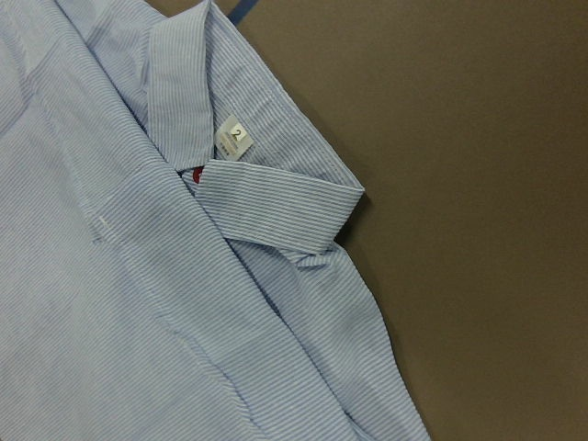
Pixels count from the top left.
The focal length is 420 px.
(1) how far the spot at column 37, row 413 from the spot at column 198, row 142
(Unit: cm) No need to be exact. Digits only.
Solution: 26
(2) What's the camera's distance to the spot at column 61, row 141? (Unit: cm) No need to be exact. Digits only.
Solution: 32
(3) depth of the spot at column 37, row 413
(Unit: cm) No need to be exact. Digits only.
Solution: 34
